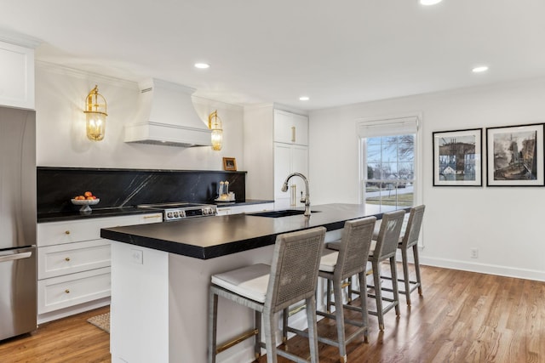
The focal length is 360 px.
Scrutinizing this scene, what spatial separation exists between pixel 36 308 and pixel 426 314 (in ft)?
10.9

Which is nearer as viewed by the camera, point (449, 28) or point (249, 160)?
point (449, 28)

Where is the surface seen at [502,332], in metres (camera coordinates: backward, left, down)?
(-2.84, -1.82, 1.20)

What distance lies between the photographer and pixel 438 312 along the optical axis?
10.7ft

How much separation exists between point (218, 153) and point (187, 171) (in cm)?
70

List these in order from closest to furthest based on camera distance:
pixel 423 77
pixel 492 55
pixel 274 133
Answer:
pixel 492 55, pixel 423 77, pixel 274 133

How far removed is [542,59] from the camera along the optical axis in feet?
11.8

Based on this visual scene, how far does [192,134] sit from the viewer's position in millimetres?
4500

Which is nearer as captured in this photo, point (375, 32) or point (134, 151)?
point (375, 32)

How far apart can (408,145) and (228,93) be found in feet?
8.87

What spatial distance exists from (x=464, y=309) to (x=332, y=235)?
148 centimetres

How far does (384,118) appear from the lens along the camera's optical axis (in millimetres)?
5418

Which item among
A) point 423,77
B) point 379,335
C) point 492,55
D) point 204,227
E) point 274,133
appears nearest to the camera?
point 204,227

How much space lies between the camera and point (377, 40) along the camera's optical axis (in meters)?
3.04

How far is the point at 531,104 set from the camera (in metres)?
4.30

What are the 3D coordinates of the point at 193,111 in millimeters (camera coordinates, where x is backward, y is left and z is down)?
(-4625, 1015, -900)

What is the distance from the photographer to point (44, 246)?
3.07 meters

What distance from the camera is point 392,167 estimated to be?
5.42m

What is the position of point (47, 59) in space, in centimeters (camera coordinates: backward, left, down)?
(-352, 221, -119)

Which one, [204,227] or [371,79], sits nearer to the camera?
[204,227]

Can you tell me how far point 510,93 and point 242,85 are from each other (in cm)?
332

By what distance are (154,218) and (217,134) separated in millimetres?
1877

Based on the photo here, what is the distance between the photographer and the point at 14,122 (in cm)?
279
